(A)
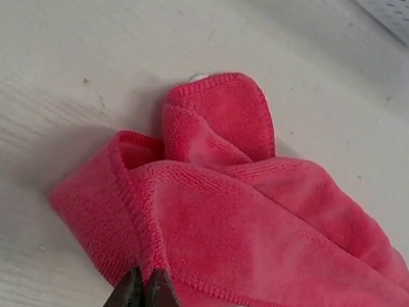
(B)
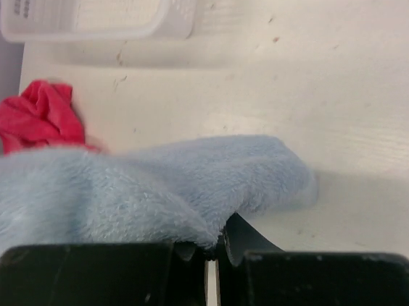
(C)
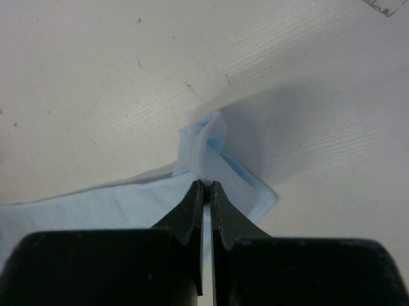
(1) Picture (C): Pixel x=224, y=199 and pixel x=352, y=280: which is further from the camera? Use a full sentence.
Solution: When pixel x=224, y=199 and pixel x=352, y=280 are compared by camera distance, the farther is pixel x=224, y=199.
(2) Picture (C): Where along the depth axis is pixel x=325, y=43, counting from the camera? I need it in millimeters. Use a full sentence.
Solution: Pixel x=325, y=43 appears at a camera distance of 216 mm.
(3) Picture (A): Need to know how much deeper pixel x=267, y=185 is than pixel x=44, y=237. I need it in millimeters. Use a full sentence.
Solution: The extra depth of pixel x=267, y=185 over pixel x=44, y=237 is 61 mm.
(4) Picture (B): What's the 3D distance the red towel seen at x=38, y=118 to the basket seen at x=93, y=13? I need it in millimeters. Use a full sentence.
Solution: The Euclidean distance from the red towel seen at x=38, y=118 to the basket seen at x=93, y=13 measures 213 mm.
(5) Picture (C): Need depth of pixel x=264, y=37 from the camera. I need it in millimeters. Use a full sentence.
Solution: The camera sees pixel x=264, y=37 at a depth of 228 mm.
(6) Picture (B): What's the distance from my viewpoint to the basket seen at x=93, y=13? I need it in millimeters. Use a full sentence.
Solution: The camera is separated from the basket seen at x=93, y=13 by 516 mm.
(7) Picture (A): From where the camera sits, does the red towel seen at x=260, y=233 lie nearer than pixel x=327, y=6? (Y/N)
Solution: Y
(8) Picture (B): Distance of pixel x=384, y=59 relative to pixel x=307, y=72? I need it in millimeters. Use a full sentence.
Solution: The estimated distance from pixel x=384, y=59 to pixel x=307, y=72 is 78 mm.
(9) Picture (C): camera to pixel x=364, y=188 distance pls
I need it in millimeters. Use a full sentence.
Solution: From where the picture was taken, pixel x=364, y=188 is about 252 mm away.
